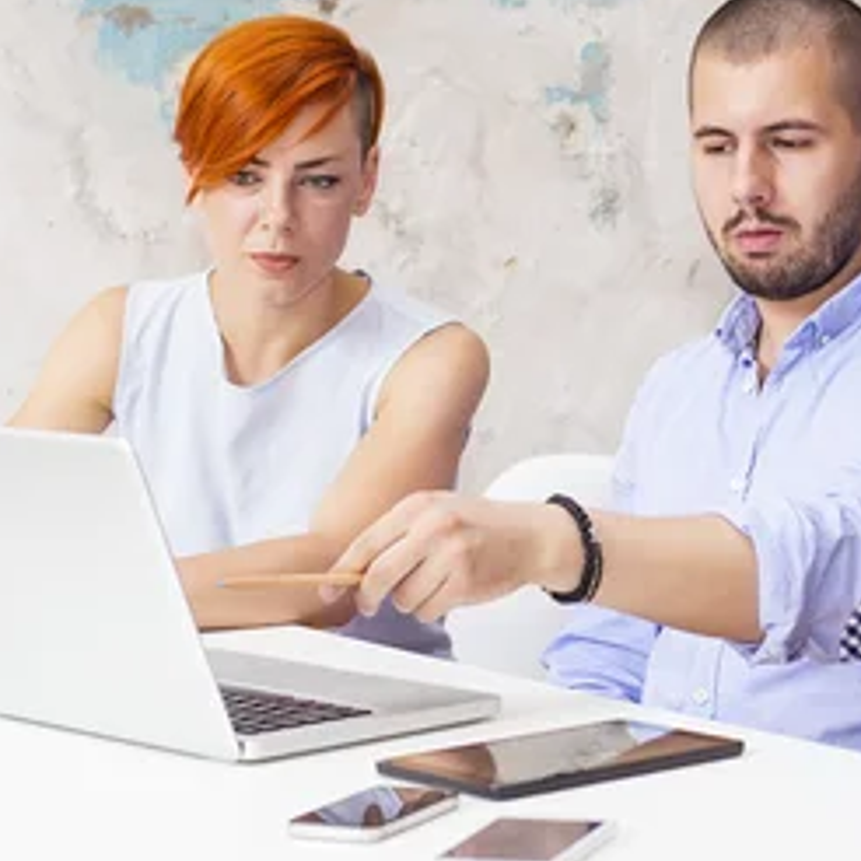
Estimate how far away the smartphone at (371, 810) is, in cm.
151.4
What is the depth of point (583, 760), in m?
1.674
